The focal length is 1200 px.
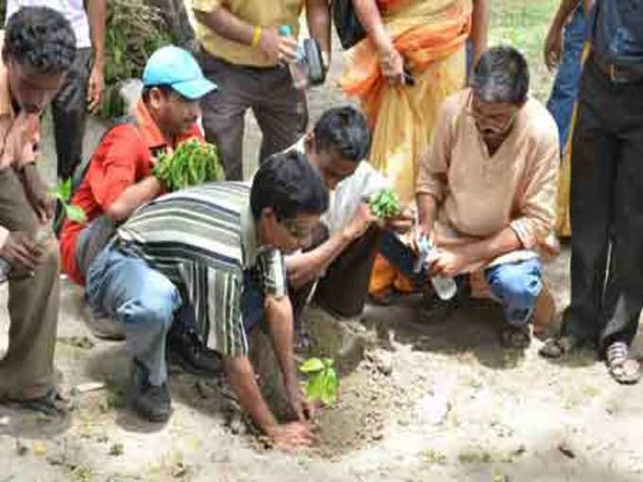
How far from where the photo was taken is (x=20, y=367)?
4230 mm

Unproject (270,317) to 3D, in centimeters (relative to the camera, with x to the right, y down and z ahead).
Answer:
(-18, 28, 437)

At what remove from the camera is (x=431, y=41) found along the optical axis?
524 centimetres

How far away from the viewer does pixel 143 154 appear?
4695 mm

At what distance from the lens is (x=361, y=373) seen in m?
4.95

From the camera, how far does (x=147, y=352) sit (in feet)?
14.0

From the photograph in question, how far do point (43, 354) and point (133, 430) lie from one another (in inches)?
16.5

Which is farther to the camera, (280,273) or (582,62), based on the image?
(582,62)

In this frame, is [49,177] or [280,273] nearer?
[280,273]

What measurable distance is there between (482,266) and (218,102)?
135cm

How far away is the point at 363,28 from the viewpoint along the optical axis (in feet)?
17.3

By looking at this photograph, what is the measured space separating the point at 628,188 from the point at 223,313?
6.01ft

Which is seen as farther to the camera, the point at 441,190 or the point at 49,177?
the point at 49,177

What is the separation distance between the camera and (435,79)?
536 centimetres

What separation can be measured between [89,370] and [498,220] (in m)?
1.81

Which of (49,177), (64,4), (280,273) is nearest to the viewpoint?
(280,273)

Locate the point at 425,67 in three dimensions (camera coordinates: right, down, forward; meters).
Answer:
(0.46, -0.77, 5.33)

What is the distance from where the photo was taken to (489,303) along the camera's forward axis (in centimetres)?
555

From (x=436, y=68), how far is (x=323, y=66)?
19.7 inches

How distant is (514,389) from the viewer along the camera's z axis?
490 cm

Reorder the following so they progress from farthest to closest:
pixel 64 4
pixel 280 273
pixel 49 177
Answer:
pixel 49 177 → pixel 64 4 → pixel 280 273

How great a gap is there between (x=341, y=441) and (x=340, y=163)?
104 centimetres

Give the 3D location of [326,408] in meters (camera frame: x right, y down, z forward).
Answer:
(0.02, 0.65, 4.70)
